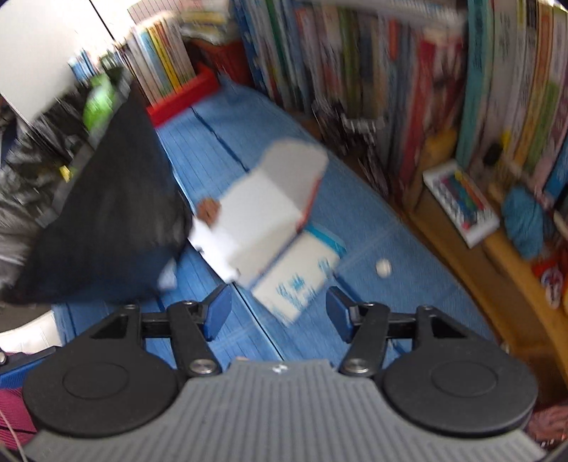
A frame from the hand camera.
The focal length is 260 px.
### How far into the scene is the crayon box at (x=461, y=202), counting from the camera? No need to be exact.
about 0.21 m

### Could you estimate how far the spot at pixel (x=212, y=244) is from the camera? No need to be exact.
about 0.34 m

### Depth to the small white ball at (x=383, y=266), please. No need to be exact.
about 0.29 m

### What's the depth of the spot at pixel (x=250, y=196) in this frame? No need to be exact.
about 0.36 m

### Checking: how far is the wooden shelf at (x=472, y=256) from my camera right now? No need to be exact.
about 0.24 m

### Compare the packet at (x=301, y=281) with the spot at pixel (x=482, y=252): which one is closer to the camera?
the spot at pixel (x=482, y=252)

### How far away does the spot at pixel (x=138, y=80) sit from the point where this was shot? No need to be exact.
about 0.49 m

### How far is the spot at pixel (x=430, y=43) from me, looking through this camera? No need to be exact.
about 0.14 m

